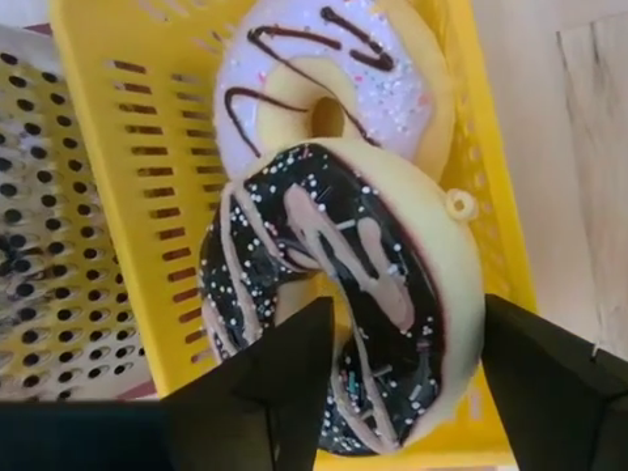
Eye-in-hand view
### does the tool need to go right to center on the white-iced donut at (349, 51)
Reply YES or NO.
NO

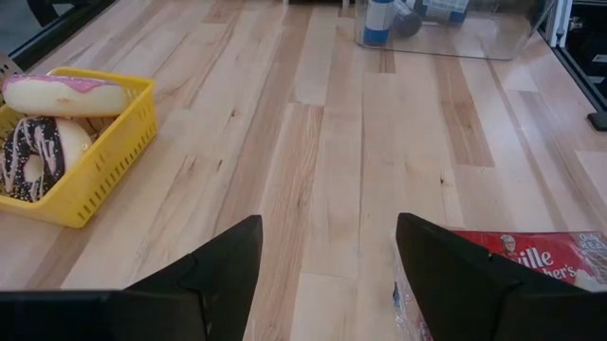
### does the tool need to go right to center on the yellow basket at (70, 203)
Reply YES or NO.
NO

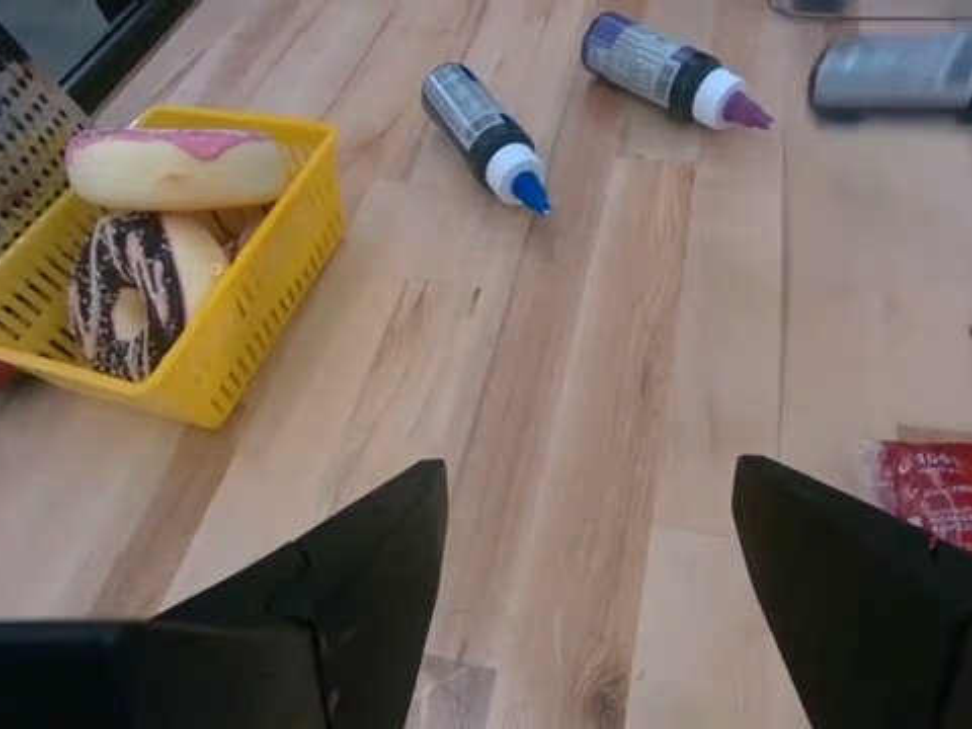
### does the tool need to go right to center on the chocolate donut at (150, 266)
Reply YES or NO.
NO

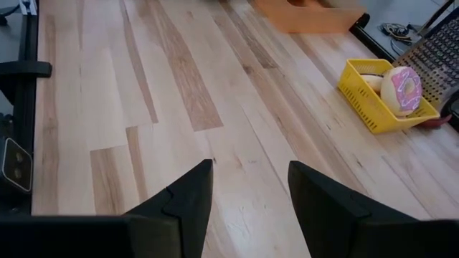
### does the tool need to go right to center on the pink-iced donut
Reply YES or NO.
YES

